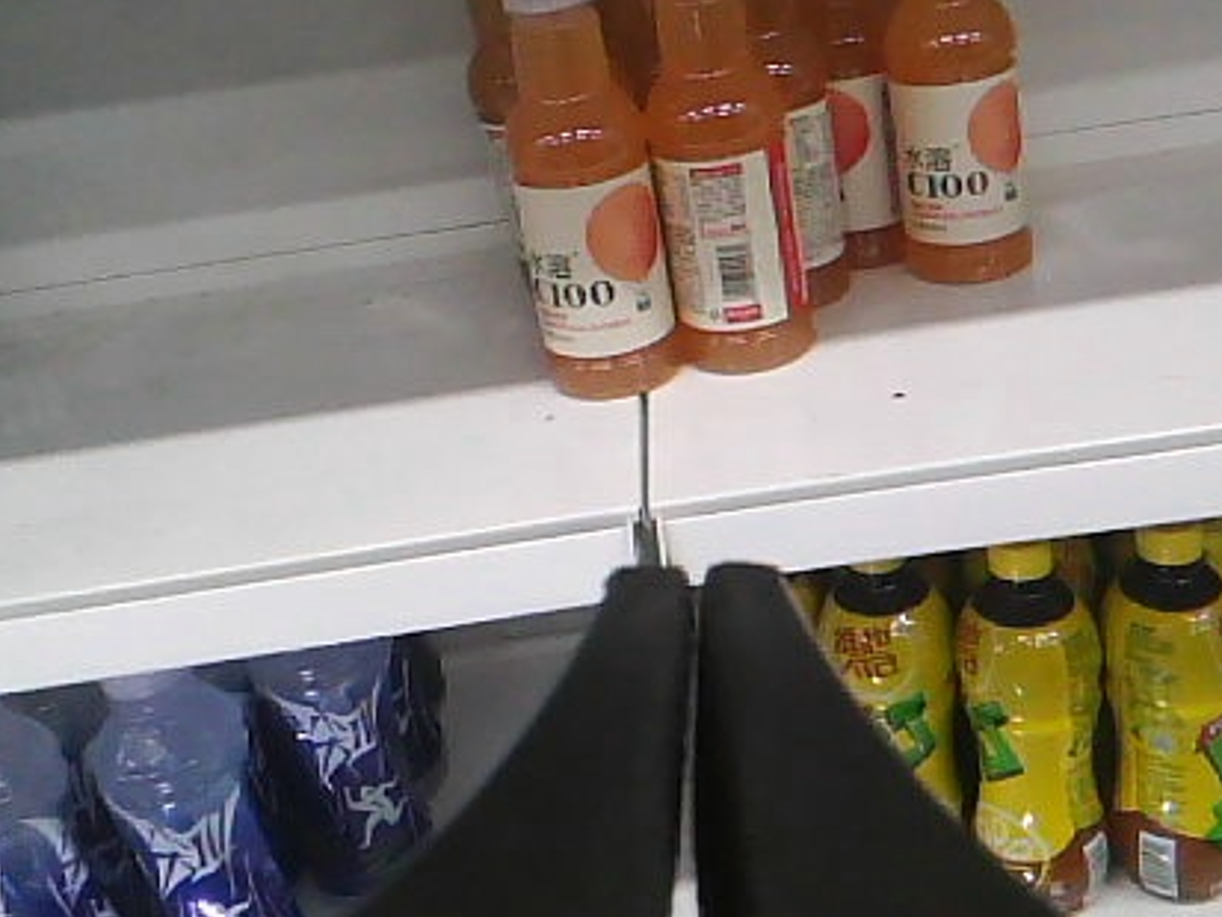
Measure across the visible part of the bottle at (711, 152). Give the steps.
Physical size ≈ 5.7 cm
Opposite edges: (655, 162), (783, 141)
Apparent size = √((783 − 655)² + (162 − 141)²) = 130 px
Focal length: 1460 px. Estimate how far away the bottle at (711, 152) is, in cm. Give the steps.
Distance = focal length × physical size ÷ apparent size = 1460 × 5.7 ÷ 130 = 64.0 cm
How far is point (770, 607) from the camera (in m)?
0.106
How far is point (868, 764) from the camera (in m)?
0.086
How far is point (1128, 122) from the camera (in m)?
0.872
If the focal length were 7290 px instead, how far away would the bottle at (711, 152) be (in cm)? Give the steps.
Distance = focal length × physical size ÷ apparent size = 7290 × 5.7 ÷ 130 = 319.6 cm
